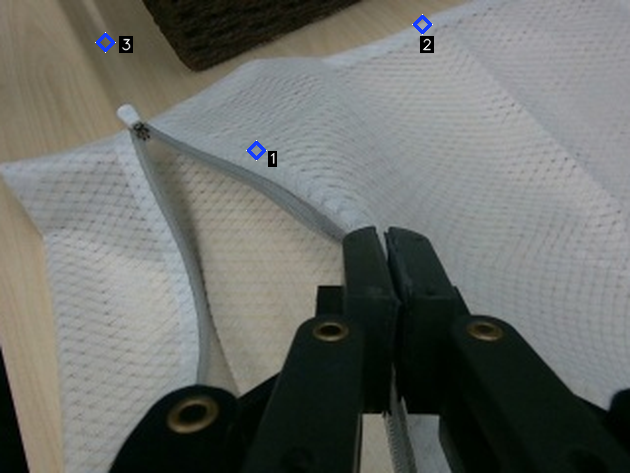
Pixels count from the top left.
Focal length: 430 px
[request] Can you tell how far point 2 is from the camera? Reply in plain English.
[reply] Maybe 30.7 centimeters.
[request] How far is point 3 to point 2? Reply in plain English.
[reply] Roughly 23.7 centimeters in a straight line.
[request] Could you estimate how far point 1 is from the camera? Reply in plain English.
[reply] 20.8 centimeters from the camera.
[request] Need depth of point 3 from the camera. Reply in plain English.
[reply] Maybe 33.1 centimeters.
